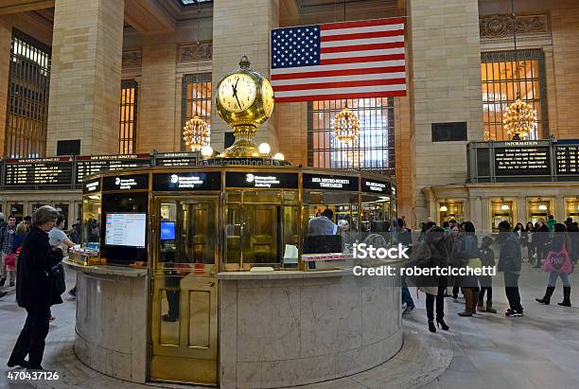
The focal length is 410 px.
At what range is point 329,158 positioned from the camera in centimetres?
2586

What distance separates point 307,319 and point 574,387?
278 centimetres

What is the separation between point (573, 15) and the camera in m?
21.2

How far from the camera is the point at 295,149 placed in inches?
993

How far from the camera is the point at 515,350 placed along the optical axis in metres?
5.40

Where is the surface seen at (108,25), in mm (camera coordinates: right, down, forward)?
(-8305, -7763, 18875)

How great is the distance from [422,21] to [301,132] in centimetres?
1114

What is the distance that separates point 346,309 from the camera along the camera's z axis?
428cm

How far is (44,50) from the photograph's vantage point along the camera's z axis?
94.5ft

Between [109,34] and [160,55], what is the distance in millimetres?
7191

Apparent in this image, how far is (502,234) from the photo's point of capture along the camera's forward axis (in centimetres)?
742

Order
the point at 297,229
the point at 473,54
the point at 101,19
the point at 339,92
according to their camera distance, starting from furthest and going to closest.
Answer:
the point at 101,19 > the point at 473,54 > the point at 339,92 > the point at 297,229

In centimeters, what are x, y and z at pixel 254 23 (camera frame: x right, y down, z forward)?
(-145, -698, 1678)

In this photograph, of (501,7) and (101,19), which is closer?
(101,19)

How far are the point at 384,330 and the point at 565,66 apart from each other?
2275cm

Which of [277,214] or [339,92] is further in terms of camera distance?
[339,92]

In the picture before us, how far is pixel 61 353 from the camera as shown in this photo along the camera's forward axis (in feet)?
16.4

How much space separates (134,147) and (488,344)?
2469 centimetres

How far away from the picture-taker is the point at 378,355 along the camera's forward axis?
4.62 metres

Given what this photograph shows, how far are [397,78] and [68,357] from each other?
10.1m

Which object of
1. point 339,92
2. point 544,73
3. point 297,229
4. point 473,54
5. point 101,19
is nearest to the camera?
point 297,229

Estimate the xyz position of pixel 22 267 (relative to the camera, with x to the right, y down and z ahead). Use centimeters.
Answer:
(-276, 75, 425)

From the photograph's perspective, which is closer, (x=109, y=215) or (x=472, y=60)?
(x=109, y=215)
